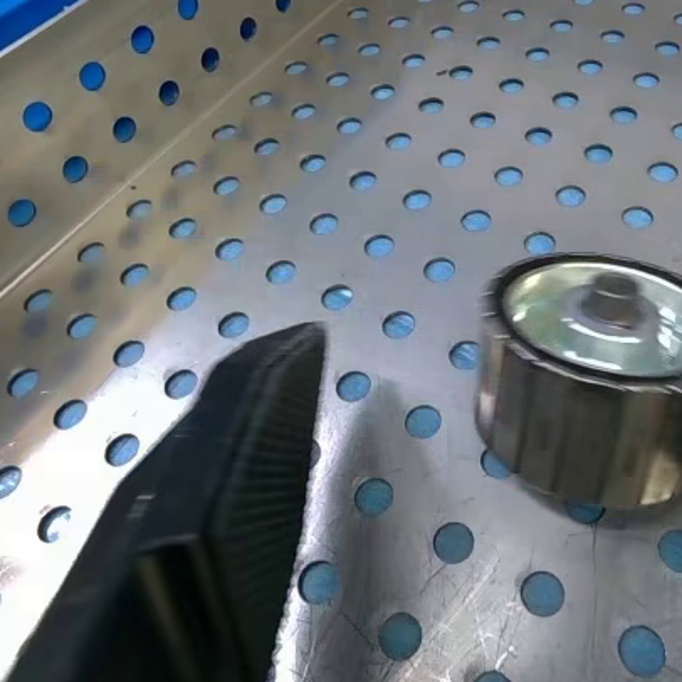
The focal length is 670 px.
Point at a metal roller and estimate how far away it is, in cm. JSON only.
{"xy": [612, 360], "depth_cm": 9.1}
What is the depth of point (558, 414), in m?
0.09
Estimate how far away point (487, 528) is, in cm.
10.1
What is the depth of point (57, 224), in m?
0.15
